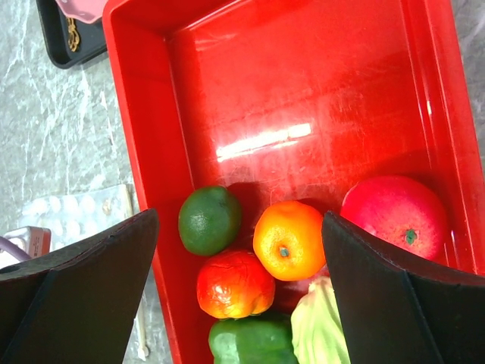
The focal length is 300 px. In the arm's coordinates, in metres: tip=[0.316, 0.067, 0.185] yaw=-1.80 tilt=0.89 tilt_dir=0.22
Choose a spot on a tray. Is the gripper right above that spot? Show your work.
Tray: at (275, 100)
Where the gripper would land: (324, 183)
Error right in the picture ≈ -0.053 m
Error up in the picture ≈ 0.085 m
Picture right, in the arm's axes = (cos(yaw), sin(yaw)) = (cos(-1.80), sin(-1.80)) = (-0.227, -0.974)
Picture up, in the arm's axes = (-sin(yaw), cos(yaw)) = (0.974, -0.227)
Move = error right × picture right + error up × picture up = -0.053 × (-0.227, -0.974) + 0.085 × (0.974, -0.227) = (0.095, 0.032) m
Target = tip + move = (0.316, 0.067) + (0.095, 0.032) = (0.411, 0.099) m
Length of the move = √(0.095² + 0.032²) = 0.100 m
Lined up (within 0.02 m)? 0.100 ≥ 0.02, so no
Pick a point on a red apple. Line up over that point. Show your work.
Red apple: at (396, 208)
Where the gripper would land: (324, 183)
Error right in the picture ≈ 0.068 m
Error up in the picture ≈ -0.008 m
Picture right, in the arm's axes = (cos(yaw), sin(yaw)) = (cos(-1.80), sin(-1.80)) = (-0.227, -0.974)
Picture up, in the arm's axes = (-sin(yaw), cos(yaw)) = (0.974, -0.227)
Move = error right × picture right + error up × picture up = 0.068 × (-0.227, -0.974) + (-0.008) × (0.974, -0.227) = (-0.023, -0.064) m
Target = tip + move = (0.316, 0.067) + (-0.023, -0.064) = (0.293, 0.003) m
Length of the move = √((-0.023)² + (-0.064)²) = 0.068 m
Lined up already (within 0.02 m)? 0.068 ≥ 0.02, so no
